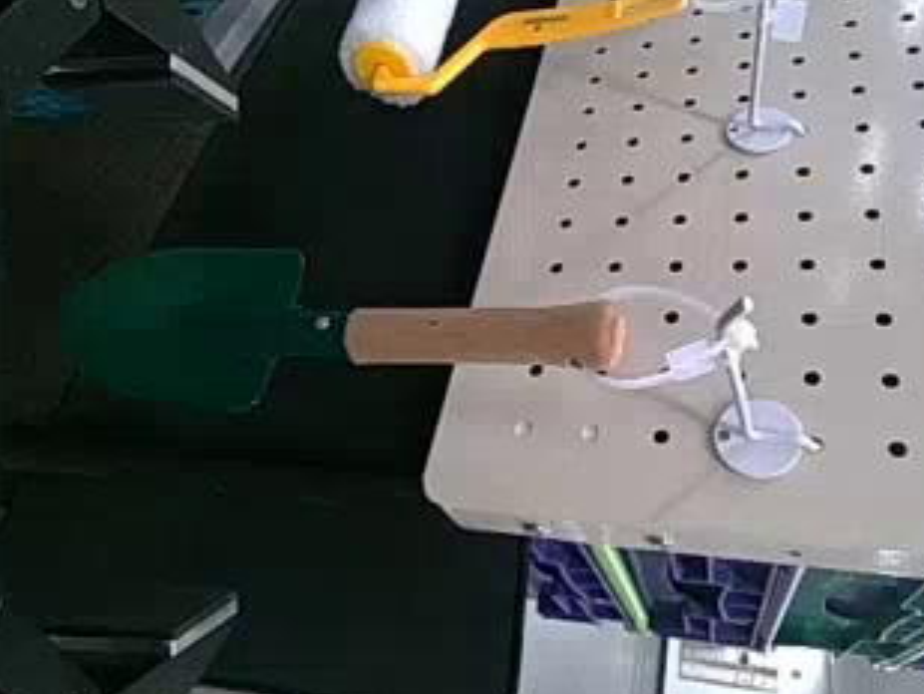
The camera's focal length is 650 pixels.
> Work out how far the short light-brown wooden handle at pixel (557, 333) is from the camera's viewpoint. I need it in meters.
0.18 meters
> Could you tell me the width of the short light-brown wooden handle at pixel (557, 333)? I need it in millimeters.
16 millimeters
